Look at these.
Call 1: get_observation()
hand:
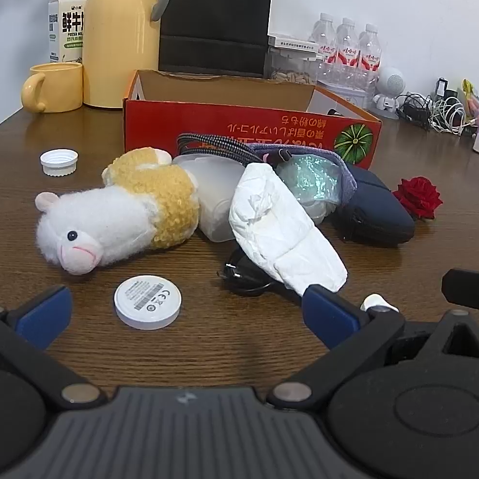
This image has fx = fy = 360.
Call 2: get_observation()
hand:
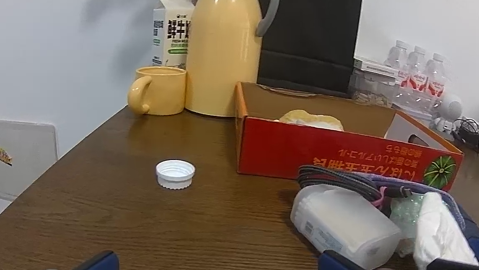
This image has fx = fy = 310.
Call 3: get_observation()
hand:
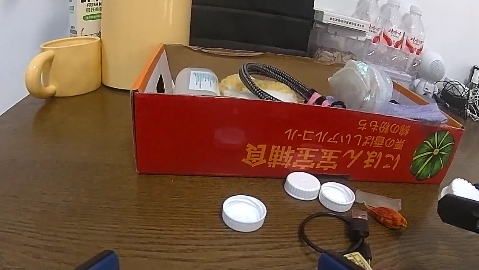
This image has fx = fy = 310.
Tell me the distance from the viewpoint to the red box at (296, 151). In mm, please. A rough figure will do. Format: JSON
{"estimate_mm": 250}
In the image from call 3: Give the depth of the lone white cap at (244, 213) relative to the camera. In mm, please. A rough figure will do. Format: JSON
{"estimate_mm": 209}
